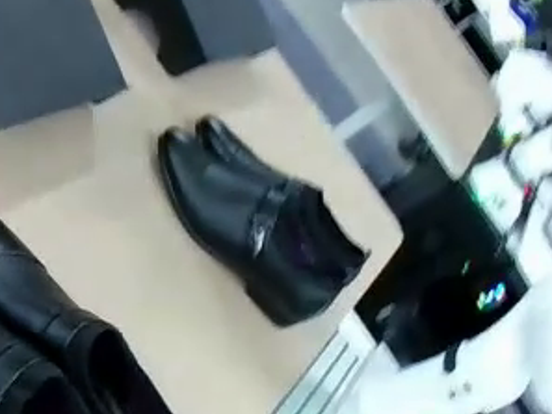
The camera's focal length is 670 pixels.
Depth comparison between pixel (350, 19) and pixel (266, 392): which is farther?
pixel (350, 19)
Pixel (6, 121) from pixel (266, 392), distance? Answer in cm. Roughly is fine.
39 cm
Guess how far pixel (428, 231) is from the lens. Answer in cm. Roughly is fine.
207 cm
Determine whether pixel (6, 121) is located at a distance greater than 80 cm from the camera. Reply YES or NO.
NO
